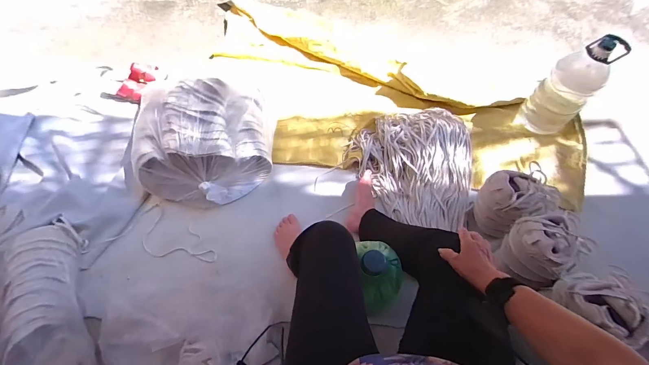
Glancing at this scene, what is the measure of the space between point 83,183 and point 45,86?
55.0 cm

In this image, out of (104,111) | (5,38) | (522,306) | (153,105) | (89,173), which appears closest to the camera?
(522,306)

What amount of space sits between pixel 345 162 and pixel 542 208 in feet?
1.958

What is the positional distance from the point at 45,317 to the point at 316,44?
128.0cm

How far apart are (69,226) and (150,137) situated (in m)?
0.364

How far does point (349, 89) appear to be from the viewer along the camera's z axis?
1.296 m

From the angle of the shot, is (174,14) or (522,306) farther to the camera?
(174,14)

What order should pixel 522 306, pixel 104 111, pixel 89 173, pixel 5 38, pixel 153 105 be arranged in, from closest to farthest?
pixel 522 306
pixel 153 105
pixel 89 173
pixel 104 111
pixel 5 38

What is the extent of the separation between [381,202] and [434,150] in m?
0.248

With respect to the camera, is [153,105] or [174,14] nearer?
[153,105]

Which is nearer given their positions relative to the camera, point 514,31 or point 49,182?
point 49,182

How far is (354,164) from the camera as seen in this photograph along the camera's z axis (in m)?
1.084

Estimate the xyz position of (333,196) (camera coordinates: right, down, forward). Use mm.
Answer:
(30, 47, 1058)

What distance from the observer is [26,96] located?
4.020 feet

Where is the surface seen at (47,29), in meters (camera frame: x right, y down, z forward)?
(-1.369, -0.755, 1.518)

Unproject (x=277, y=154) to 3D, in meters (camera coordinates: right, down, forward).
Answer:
(-0.170, -0.102, 1.109)

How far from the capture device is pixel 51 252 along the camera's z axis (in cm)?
85.8

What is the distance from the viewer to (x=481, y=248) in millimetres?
567

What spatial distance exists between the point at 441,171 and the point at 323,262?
0.632 meters

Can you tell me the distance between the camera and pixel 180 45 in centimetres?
144.5

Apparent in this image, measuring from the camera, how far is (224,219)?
1015 millimetres

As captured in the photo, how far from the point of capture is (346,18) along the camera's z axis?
1526 millimetres

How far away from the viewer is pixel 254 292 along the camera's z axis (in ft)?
2.906
